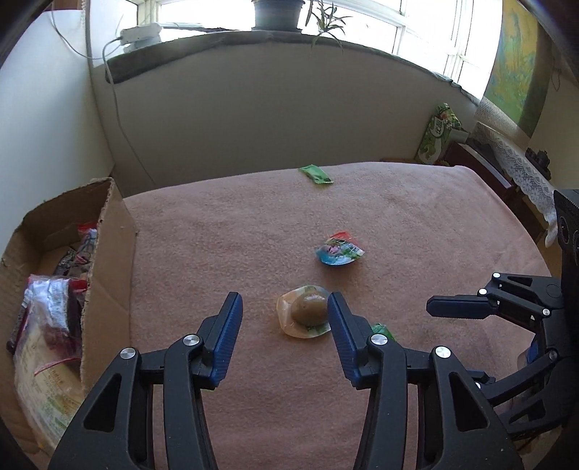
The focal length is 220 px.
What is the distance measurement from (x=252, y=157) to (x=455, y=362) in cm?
67.3

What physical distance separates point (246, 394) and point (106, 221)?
151mm

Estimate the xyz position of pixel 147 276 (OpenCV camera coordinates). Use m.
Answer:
(-0.116, 0.030, 0.159)

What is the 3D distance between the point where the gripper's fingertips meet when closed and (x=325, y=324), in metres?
0.039

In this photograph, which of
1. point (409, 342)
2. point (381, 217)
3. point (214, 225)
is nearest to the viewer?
point (409, 342)

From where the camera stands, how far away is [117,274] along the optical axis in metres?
0.128

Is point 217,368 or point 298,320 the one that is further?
point 298,320

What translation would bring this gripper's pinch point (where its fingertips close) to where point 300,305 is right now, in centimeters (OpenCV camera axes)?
(1.1, 0.9, 1.7)

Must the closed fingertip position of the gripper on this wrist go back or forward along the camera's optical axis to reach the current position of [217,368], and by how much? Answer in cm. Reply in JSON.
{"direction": "back", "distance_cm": 6.2}

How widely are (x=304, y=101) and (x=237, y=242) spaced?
0.544m

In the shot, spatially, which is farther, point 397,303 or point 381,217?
point 381,217

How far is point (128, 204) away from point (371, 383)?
27.4 centimetres

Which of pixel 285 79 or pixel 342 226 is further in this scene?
pixel 285 79

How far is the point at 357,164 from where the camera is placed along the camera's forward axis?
0.941ft

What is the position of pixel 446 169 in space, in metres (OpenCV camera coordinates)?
(0.307, -0.136, 0.326)

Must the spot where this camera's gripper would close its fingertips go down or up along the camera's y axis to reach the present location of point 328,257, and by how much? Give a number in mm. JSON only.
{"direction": "up", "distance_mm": 21}

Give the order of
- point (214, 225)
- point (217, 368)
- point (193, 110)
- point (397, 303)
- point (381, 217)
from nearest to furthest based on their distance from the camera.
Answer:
point (217, 368) → point (397, 303) → point (214, 225) → point (381, 217) → point (193, 110)

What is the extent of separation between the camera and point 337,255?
167 millimetres

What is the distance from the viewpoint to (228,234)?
0.633 feet

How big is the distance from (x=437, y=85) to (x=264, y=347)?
3.356ft

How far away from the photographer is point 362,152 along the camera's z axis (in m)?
0.754

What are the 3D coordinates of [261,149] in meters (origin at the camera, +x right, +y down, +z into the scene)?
(-0.071, -0.273, 0.629)

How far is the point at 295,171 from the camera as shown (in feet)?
0.861

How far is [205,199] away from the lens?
0.219 meters

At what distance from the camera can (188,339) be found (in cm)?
7.5

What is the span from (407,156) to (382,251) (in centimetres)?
87.9

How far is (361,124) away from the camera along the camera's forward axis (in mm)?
659
